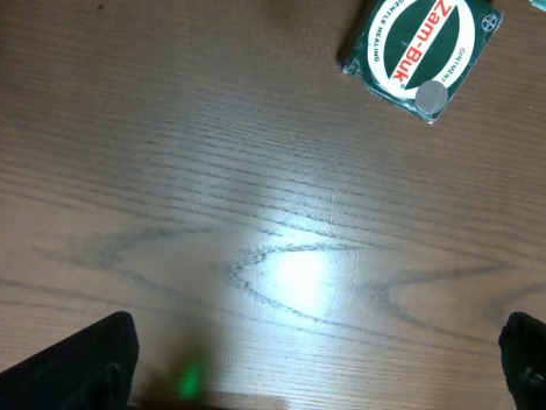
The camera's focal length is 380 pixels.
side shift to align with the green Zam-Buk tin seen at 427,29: right by 6 cm
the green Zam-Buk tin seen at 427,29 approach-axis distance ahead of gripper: 13 cm
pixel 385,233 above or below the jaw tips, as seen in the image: above
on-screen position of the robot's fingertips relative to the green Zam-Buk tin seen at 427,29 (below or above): below
